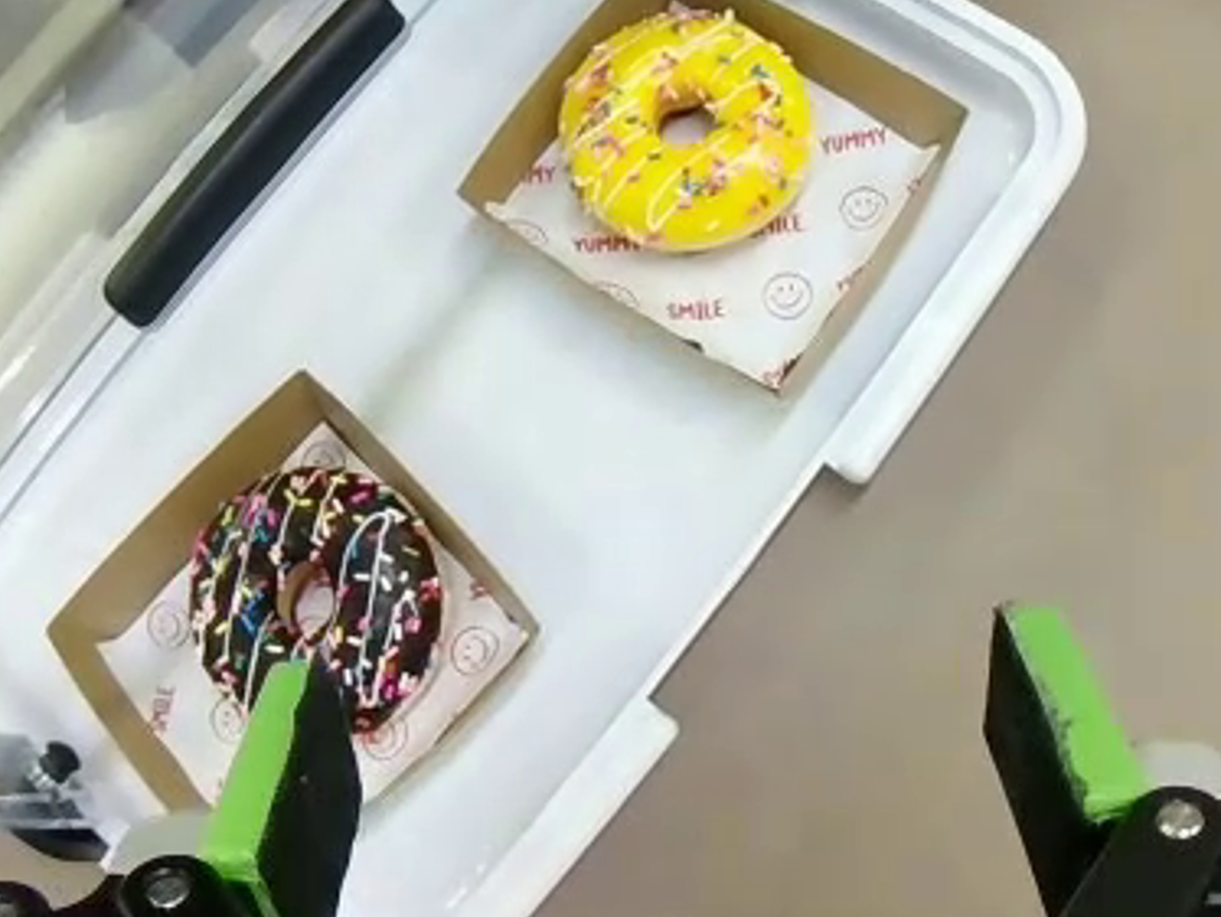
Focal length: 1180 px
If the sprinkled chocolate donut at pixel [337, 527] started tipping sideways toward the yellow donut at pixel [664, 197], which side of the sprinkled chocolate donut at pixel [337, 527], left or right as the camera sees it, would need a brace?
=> Right
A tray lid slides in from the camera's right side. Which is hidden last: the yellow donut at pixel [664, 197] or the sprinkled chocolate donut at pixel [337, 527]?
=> The sprinkled chocolate donut
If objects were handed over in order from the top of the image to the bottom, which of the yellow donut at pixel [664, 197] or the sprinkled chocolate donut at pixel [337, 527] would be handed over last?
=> The sprinkled chocolate donut
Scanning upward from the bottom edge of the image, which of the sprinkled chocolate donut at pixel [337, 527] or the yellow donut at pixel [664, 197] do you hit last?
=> The yellow donut
